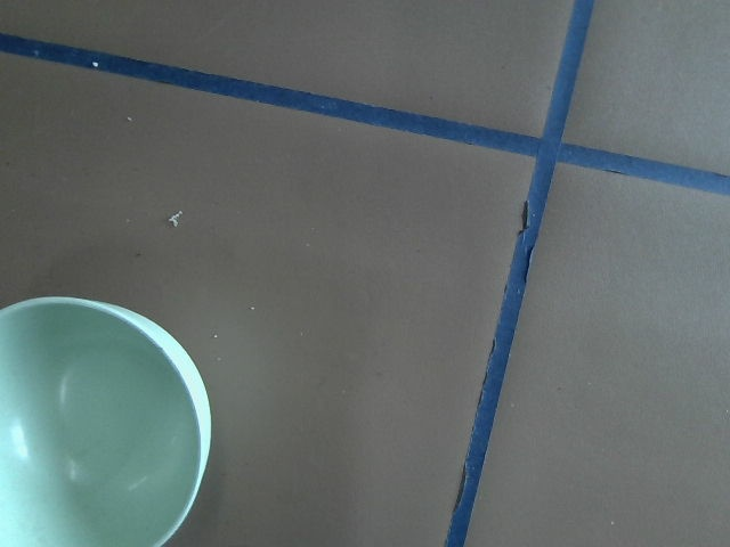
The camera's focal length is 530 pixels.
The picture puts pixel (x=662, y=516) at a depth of 11.3 inches.
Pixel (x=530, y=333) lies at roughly 11.2 inches from the camera.
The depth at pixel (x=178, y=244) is 11.6 inches.
